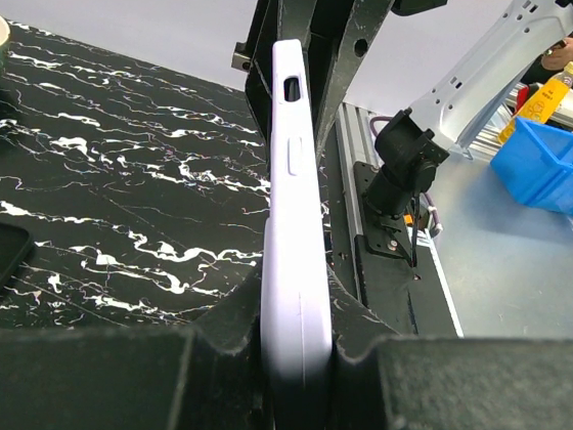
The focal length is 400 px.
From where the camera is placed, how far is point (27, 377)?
1.28 inches

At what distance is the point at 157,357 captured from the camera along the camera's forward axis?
0.037 metres

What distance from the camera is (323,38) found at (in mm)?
221

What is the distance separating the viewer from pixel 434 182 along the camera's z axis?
0.727 metres

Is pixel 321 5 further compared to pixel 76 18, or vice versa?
pixel 76 18

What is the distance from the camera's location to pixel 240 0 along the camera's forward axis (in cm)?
68.9

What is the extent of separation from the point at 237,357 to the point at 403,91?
84.8cm

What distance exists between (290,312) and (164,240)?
1.317 feet

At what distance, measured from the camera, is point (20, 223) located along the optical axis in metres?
0.409

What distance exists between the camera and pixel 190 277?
42.7cm

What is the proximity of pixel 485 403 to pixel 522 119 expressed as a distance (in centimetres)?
91.0

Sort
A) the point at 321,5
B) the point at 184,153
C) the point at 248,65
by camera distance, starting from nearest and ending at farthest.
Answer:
the point at 321,5, the point at 248,65, the point at 184,153

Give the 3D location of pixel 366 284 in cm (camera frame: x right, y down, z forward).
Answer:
(10.0, 8.6, 49.4)

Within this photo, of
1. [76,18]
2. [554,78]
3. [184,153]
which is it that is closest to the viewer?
[184,153]

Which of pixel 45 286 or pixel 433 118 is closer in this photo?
pixel 45 286

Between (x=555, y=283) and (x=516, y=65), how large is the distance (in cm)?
38.4

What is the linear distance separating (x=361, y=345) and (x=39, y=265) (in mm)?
401

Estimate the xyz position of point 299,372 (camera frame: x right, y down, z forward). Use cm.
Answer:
(0.2, 2.8, 7.1)

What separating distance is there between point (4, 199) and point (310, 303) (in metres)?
0.460

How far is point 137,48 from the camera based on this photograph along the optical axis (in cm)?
74.6

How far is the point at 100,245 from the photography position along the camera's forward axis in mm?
420

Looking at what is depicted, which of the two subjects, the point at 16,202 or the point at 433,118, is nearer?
the point at 16,202

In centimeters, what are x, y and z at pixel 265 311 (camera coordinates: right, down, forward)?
(-0.4, 1.9, 7.7)
